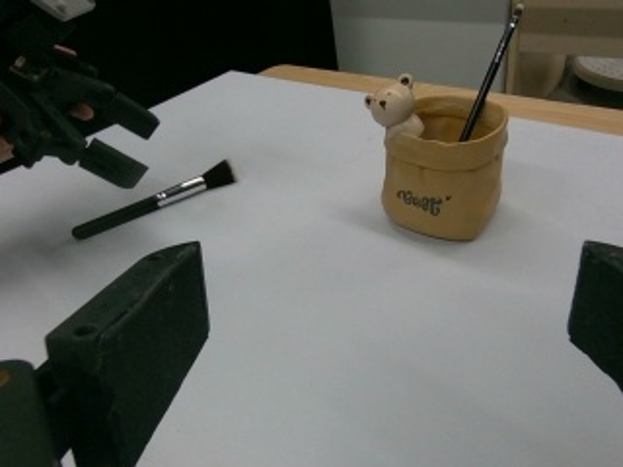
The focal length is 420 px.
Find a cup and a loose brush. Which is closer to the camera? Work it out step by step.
Cup: at (444, 174), depth ≈ 25.7 cm
Loose brush: at (158, 201), depth ≈ 38.0 cm
Comparison: 25.7 < 38.0
Closer to the camera: cup
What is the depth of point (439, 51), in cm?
151.8
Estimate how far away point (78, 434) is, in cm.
6.4
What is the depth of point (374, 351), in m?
0.23
